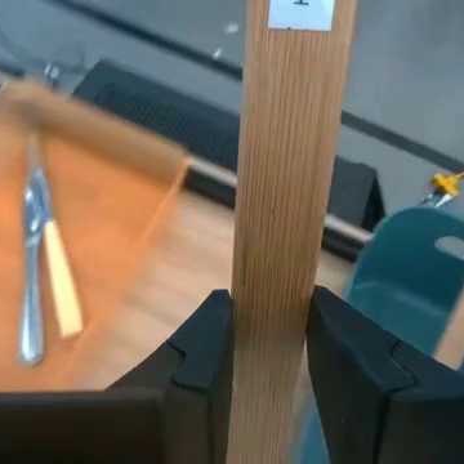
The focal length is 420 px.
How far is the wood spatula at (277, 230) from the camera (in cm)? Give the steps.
Actual span ≈ 1.9 cm
Edge pixels: (234, 228), (322, 233)
Apparent span = √((322 − 234)² + (233 − 228)²) = 88 px
Distance from the camera = focal length × actual span / apparent span = 420 × 1.9 / 88 = 9.1 cm
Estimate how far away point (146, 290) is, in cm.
38.6
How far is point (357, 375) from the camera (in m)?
0.071
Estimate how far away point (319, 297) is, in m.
0.099
